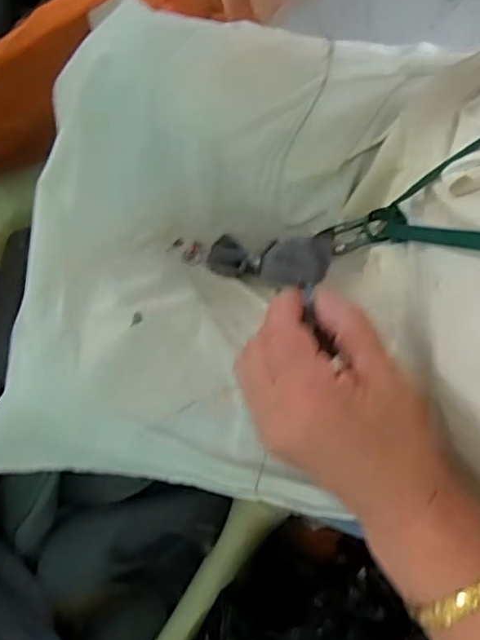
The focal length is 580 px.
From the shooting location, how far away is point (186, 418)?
0.41m

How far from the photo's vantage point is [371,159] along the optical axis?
0.43 m

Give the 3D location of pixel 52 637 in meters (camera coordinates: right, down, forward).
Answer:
(-0.215, 0.347, 0.716)

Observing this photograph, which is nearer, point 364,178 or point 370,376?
point 370,376

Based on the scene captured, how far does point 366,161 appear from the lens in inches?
17.10

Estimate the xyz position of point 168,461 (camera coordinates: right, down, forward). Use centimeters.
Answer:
(-5.3, 9.5, 43.2)

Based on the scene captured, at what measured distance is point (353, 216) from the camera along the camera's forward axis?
0.45 metres

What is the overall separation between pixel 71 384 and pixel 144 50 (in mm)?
248

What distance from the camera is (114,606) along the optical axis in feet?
2.58

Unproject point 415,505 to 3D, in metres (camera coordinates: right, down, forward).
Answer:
(0.081, 0.084, 0.312)

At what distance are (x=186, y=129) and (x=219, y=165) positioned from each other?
0.04 m

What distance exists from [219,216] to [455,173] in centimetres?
20.9

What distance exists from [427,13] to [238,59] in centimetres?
67.3

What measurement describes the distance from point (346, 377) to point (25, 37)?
1.377 feet

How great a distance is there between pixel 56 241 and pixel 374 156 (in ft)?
0.82

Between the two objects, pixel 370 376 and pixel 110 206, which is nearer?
pixel 370 376

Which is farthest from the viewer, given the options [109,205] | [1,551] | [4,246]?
[4,246]

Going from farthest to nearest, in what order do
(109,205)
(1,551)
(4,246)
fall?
1. (4,246)
2. (1,551)
3. (109,205)

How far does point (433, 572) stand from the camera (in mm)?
312

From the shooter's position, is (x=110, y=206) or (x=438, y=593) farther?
(x=110, y=206)

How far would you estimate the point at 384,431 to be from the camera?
12.09 inches

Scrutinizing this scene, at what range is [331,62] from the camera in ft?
1.38

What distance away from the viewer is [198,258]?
0.48 metres
